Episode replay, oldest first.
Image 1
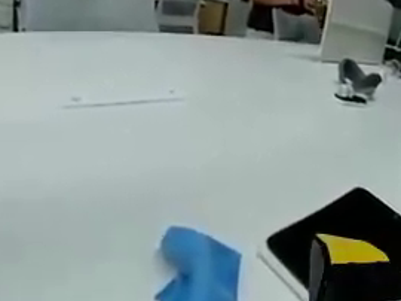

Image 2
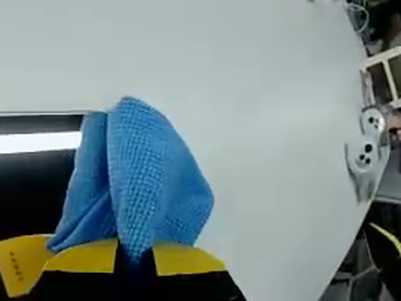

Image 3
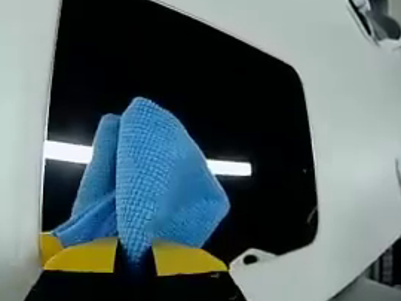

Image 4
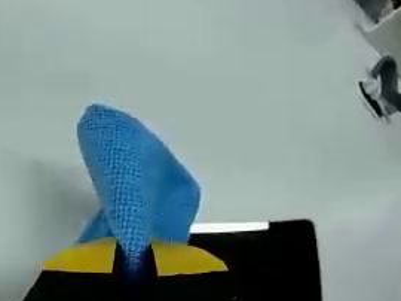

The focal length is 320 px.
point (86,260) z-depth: 9.7 cm
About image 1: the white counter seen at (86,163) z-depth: 38.5 cm
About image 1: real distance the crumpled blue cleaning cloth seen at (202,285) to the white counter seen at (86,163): 22.7 cm
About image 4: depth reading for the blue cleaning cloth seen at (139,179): 13.0 cm
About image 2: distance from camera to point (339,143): 48.7 cm
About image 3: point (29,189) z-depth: 11.7 cm
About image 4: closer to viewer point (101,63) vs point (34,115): Point (34,115)
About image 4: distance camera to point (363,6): 135.1 cm
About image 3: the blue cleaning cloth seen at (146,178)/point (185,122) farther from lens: Point (185,122)
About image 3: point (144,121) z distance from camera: 14.0 cm
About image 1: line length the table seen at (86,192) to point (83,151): 8.9 cm
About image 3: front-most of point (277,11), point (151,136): Point (151,136)
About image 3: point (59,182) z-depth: 12.4 cm
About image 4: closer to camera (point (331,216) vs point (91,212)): Point (91,212)
